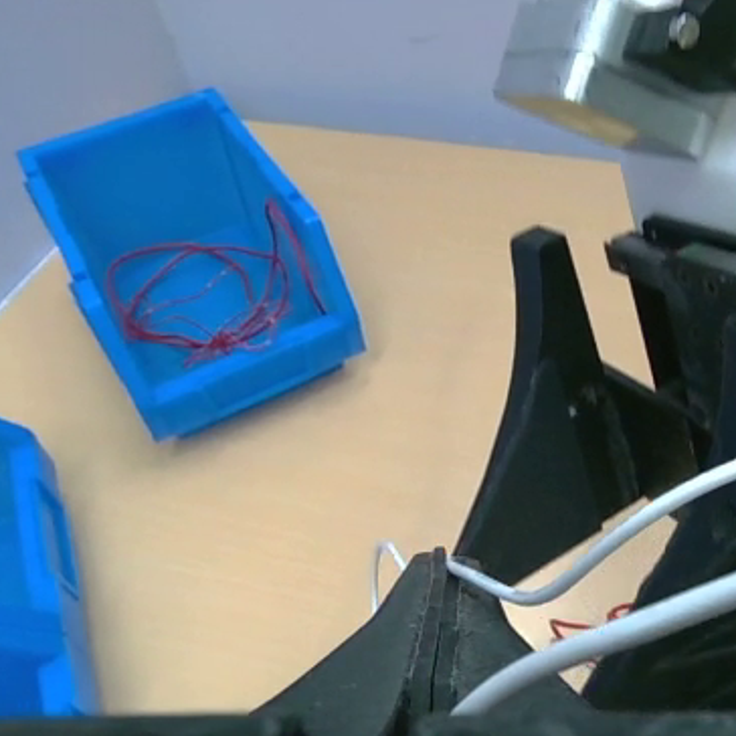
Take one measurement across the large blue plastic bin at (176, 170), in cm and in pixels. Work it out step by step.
True size: about 15.0 cm
Edge pixels: (80, 303), (310, 204)
Size in pixels = sqrt((310 - 80)^2 + (303 - 204)^2) = 250 px
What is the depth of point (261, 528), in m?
0.49
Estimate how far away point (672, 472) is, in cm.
24.5
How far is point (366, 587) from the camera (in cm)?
46.3
